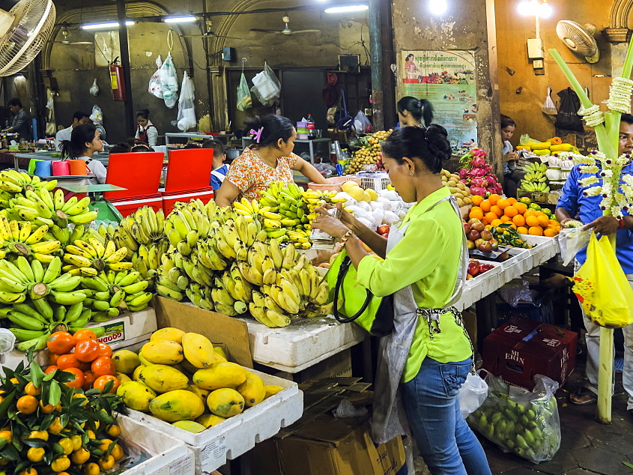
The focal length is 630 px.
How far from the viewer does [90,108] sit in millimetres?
16595

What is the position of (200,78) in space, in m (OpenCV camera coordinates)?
(-2.67, -3.66, 14.66)

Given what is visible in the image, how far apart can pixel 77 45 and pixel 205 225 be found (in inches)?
609

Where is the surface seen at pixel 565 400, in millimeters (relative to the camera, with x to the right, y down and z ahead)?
(1783, 1165, 4477)

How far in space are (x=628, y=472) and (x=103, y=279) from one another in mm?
3000

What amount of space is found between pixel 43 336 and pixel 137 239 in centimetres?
81

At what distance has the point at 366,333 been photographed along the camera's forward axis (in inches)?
109

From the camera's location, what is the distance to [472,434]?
112 inches

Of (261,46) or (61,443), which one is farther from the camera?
(261,46)

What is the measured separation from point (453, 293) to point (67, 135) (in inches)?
417

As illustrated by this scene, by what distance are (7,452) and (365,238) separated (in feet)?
5.53

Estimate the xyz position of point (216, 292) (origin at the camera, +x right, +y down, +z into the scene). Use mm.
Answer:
(-421, 233, 2684)

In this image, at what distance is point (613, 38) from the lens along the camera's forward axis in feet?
29.6

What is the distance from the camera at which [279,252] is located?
2.65 m

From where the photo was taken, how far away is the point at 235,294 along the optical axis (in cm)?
262

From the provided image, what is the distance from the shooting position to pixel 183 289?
113 inches

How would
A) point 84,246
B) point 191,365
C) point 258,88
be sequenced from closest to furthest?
1. point 191,365
2. point 84,246
3. point 258,88

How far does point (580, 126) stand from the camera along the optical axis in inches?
367

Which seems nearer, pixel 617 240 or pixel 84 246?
pixel 84 246

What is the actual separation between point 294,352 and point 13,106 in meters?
16.2

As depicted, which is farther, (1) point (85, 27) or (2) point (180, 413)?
(1) point (85, 27)

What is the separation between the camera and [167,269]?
289 centimetres

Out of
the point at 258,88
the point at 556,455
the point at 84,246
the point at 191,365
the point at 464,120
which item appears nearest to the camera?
the point at 191,365
